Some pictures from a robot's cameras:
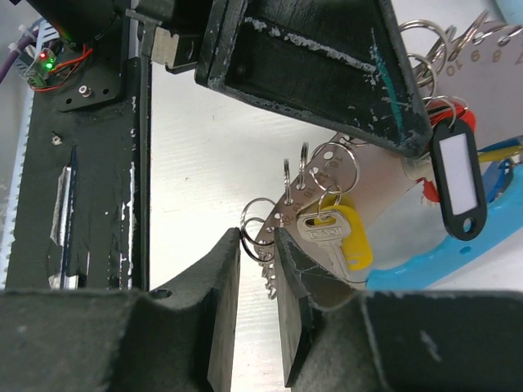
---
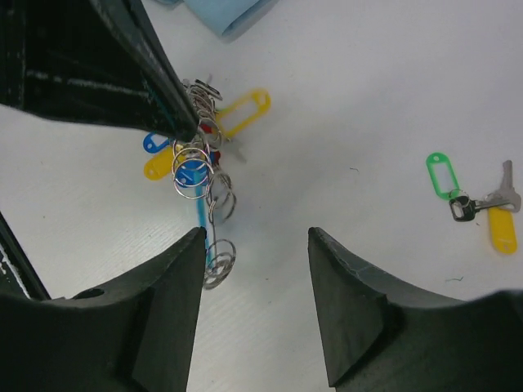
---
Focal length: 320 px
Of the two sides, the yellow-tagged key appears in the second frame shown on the right.
